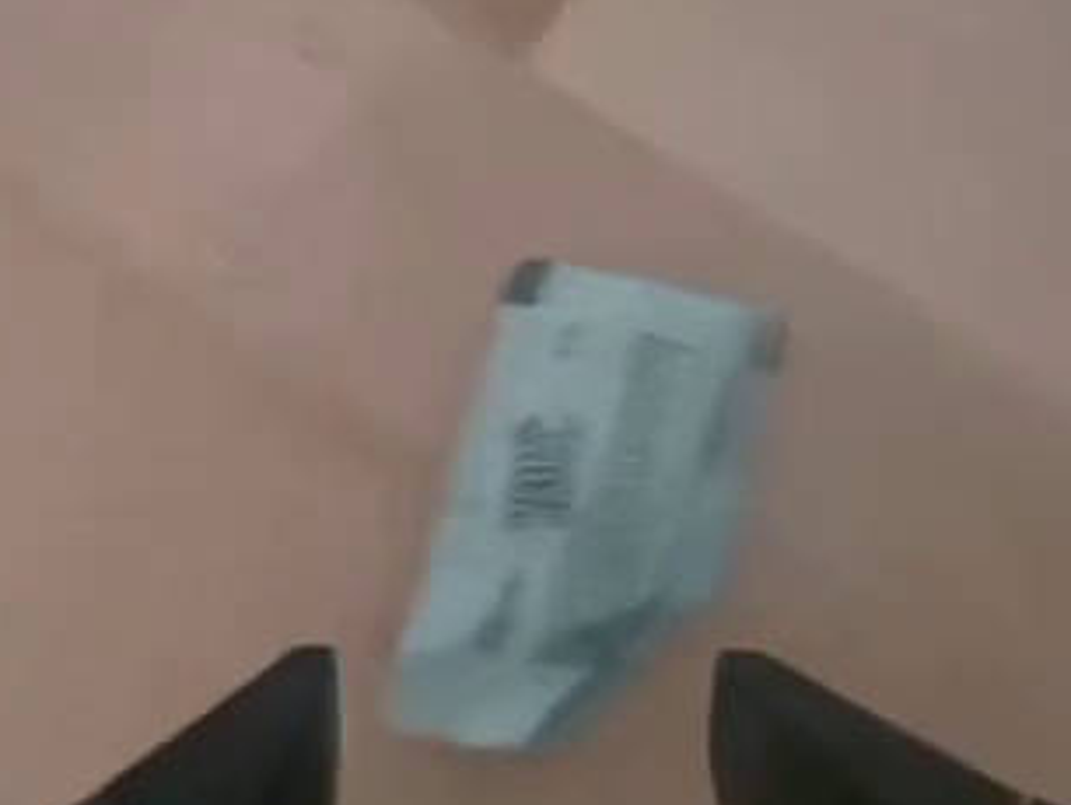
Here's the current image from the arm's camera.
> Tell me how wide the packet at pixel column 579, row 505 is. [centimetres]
3.7
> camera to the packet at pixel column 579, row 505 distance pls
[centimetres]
13.8
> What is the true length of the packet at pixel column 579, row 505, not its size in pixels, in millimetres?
60
